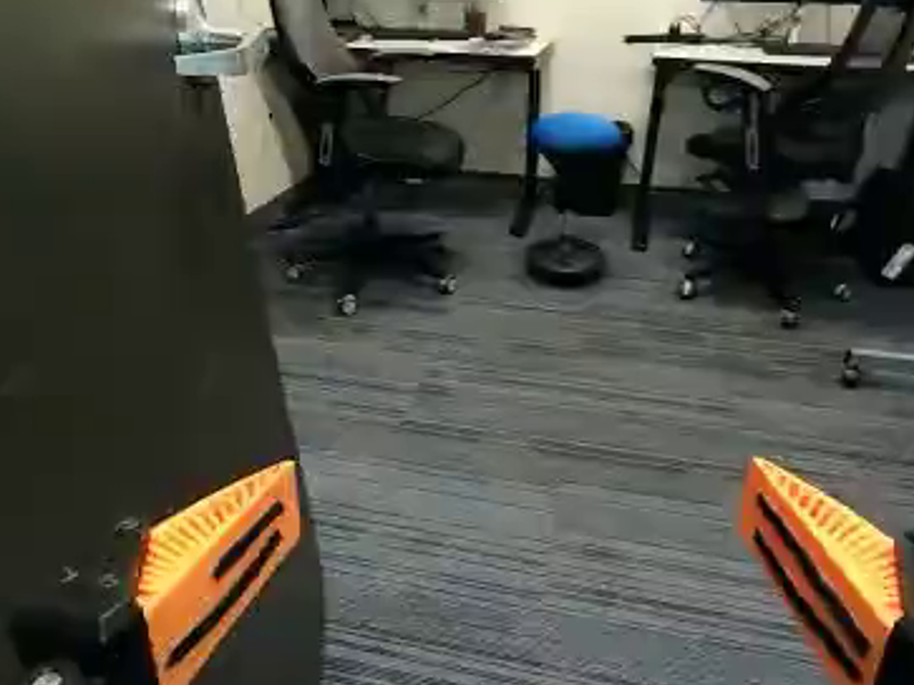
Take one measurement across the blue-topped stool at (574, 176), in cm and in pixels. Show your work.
Physical size: about 60.6 cm
Edge pixels: (553, 282), (587, 114)
Apparent size = sqrt((587 - 553)^2 + (282 - 114)^2) = 171 px
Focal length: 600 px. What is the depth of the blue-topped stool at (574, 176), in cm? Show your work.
Distance from the camera = focal length * physical size / apparent size = 600 * 60.6 / 171 = 212.6 cm
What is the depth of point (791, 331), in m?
2.084
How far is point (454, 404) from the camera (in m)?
1.718
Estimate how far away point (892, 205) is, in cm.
251.8
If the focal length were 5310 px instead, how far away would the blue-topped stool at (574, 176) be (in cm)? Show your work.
Distance from the camera = focal length * physical size / apparent size = 5310 * 60.6 / 171 = 1881.8 cm
